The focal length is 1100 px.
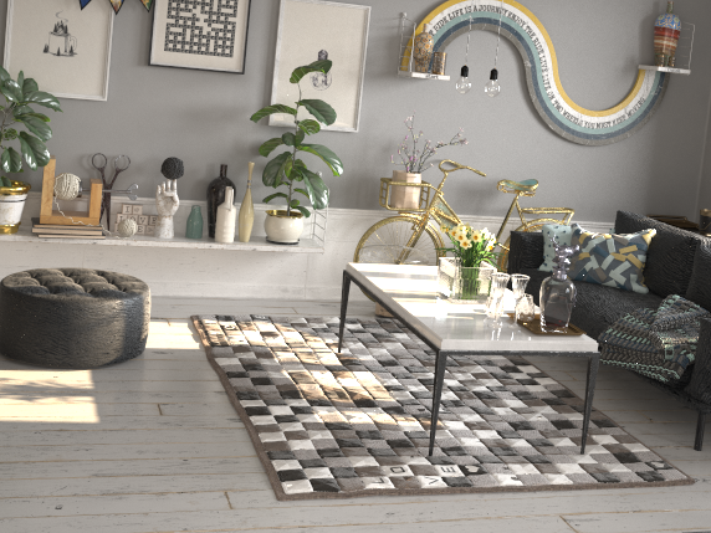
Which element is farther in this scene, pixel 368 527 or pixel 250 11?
pixel 250 11

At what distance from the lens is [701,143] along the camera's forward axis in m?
7.71

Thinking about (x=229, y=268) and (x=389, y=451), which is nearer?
(x=389, y=451)

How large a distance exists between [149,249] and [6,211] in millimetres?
914

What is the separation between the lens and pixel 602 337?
5.55 metres

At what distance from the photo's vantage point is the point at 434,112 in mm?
7099

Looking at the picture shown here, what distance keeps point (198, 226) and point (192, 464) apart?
253 cm

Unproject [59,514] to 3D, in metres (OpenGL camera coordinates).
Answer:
(-0.98, -0.81, -3.81)

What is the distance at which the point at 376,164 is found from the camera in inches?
278

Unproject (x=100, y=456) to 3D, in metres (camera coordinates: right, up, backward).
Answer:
(-0.96, -0.71, -4.32)

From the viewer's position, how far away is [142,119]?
260 inches

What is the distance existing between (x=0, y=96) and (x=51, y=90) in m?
0.28

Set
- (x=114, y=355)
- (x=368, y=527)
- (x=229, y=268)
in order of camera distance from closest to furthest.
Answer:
(x=368, y=527), (x=114, y=355), (x=229, y=268)

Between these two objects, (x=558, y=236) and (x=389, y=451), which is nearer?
(x=389, y=451)

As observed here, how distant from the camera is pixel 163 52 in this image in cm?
652

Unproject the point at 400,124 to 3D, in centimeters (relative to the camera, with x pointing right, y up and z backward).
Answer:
(29, 91, -706)

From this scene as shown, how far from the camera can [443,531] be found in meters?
3.95

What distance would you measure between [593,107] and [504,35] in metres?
0.85

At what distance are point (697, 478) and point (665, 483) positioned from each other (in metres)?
0.20

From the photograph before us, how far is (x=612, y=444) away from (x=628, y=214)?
2.20m

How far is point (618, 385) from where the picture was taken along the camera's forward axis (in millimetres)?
5863

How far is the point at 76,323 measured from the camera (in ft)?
17.1

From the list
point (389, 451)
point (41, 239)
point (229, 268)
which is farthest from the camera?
point (229, 268)
